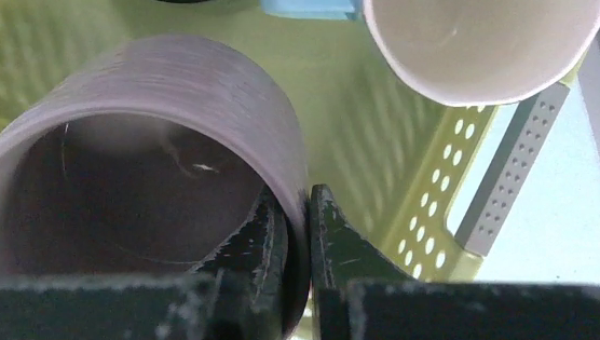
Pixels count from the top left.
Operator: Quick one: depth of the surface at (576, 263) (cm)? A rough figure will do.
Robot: 29
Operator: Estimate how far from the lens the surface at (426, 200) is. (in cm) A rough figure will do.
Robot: 26
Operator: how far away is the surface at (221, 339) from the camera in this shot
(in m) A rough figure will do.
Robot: 0.03
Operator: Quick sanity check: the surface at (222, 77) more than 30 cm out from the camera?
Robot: No.
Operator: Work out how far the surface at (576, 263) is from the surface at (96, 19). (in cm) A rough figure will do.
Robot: 32
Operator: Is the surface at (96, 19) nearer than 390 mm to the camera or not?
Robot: Yes.
